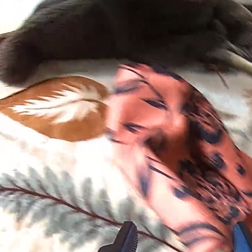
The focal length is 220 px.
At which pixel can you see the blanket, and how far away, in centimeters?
(25, 210), 16.9 centimeters

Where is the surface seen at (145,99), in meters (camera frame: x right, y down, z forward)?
(0.014, -0.020, 0.166)

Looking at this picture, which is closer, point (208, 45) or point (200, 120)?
point (200, 120)

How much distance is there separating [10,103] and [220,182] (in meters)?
0.259

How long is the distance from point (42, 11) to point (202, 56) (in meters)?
0.311

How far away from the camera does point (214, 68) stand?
40.7cm

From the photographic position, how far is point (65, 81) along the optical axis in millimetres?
290

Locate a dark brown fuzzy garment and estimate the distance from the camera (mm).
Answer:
[131,12], 303 mm

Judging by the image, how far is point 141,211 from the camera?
0.622 feet

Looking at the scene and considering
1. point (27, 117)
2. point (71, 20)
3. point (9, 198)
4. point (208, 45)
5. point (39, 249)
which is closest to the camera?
point (39, 249)

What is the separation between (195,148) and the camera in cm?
18.6

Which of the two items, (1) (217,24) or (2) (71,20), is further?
(1) (217,24)

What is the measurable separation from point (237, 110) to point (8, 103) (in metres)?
0.346

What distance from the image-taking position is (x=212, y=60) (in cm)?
41.5

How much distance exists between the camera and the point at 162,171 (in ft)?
0.457

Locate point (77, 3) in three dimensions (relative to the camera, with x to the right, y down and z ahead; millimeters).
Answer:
(-78, -173, 266)

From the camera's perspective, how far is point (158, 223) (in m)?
0.183

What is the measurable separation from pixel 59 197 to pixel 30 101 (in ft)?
0.445

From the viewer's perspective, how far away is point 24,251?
145mm
